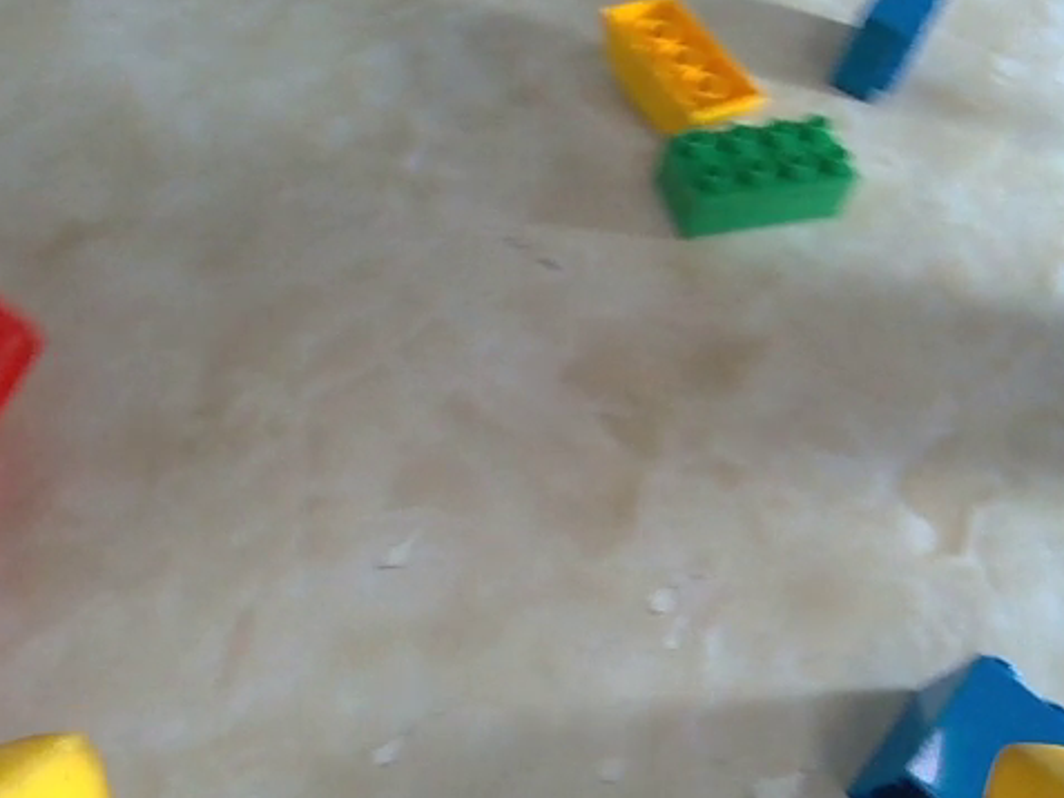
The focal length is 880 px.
To slide the blue brick at x=922, y=783 toward the green lego at x=734, y=179, which way should I push it, right or left, from the camera's view?
Answer: Left
Would a person facing the camera see the blue brick at x=922, y=783 to the left of the green lego at x=734, y=179?
Answer: Yes
A robot must reject the incorrect claim about distance to the camera. Which does it reject: the green lego at x=734, y=179 is nearer or the blue brick at x=922, y=783 is nearer?
Answer: The green lego is nearer
